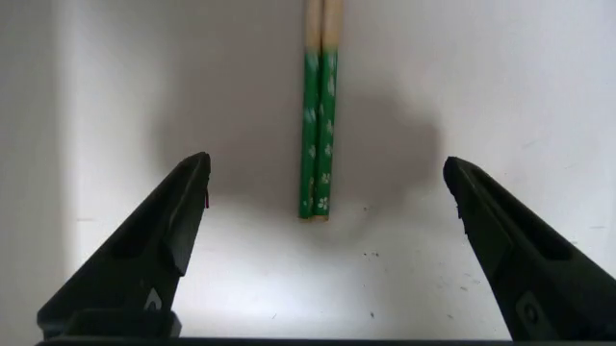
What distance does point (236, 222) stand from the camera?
155 mm

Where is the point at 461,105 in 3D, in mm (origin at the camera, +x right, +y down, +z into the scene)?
(73, -31, 149)

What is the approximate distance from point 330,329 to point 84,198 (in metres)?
0.14

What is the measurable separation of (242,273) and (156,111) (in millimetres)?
89

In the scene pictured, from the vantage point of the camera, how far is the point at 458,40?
14.4 centimetres

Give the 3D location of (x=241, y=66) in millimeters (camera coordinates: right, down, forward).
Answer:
(-30, -49, 146)

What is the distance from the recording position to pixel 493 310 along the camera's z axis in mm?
163

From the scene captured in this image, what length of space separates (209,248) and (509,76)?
0.540 feet

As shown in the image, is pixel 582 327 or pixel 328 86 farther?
pixel 328 86

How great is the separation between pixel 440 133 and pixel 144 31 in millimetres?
144

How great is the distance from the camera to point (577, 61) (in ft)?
0.47

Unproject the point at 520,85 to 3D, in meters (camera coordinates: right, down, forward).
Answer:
(0.099, -0.040, 0.145)

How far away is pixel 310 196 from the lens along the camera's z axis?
5.80 inches

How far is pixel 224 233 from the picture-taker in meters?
0.15

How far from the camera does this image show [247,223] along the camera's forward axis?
155mm

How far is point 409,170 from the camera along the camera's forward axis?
153 mm

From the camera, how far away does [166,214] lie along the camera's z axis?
0.09 m

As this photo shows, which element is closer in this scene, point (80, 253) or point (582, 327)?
point (582, 327)

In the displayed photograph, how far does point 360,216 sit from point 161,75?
0.378 ft

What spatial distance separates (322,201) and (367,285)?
5.3cm

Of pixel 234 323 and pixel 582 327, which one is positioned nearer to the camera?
pixel 582 327
